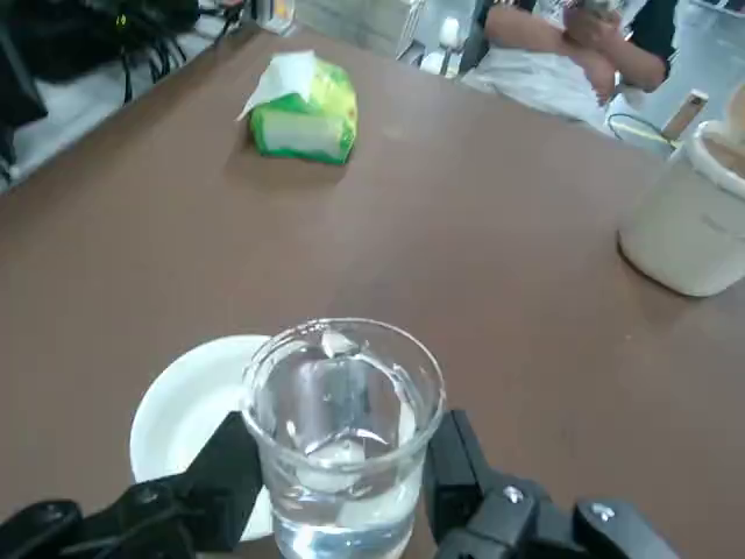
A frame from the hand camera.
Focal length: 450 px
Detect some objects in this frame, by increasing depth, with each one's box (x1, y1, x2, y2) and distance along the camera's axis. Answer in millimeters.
1. white plate: [129, 335, 272, 540], 268 mm
2. white plastic bucket: [619, 120, 745, 297], 440 mm
3. green tissue pack: [239, 51, 357, 164], 457 mm

